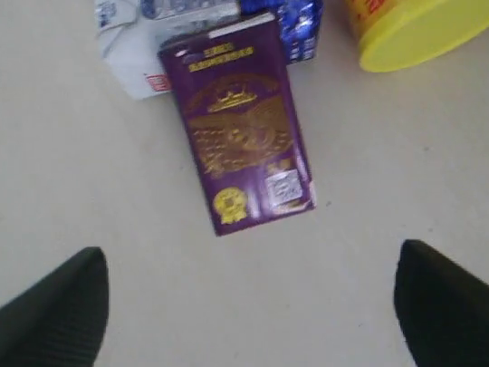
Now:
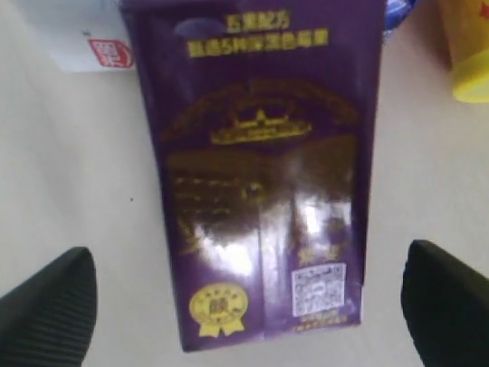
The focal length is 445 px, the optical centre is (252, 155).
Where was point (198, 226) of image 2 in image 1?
[210, 157]
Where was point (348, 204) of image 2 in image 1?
[287, 133]
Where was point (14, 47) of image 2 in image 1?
[106, 91]
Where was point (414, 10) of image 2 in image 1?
[341, 21]
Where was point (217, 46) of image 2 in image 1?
[202, 64]
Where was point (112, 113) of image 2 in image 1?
[165, 118]
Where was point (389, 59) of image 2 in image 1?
[329, 54]
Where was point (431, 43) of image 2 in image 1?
[355, 39]
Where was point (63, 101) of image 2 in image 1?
[137, 116]
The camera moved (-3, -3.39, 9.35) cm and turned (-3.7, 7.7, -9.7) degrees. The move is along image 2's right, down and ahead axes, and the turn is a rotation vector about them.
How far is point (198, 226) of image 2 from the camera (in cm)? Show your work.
Match in image 1: (210, 157)
Lens distortion: small
Without the rotation = (210, 157) rotated by (3.7, -7.7, 9.7) degrees = (151, 116)
Disparity in y = 116 − 226 = -110 px
Pixels from centre = 116 − 155 = -39 px
Depth = (focal length × move down − pixels from centre × move ahead) / disparity = (445 × (-3.39) − (-39) × 9.35) / (-110) = (-1508.55 − (-364.65)) / (-110) = -1143.9 / (-110) = 10.4 cm
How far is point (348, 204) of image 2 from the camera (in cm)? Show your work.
Match in image 1: (287, 133)
Lens distortion: small
Without the rotation = (287, 133) rotated by (3.7, -7.7, 9.7) degrees = (233, 105)
Disparity in x = 233 − 348 = -115 px
Pixels from centre = 233 − 252 = -19 px
Depth = (focal length × move right − pixels from centre × move ahead) / disparity = (445 × (-3) − (-19) × 9.35) / (-115) = (-1335 − (-177.65)) / (-115) = -1157.35 / (-115) = 10.1 cm
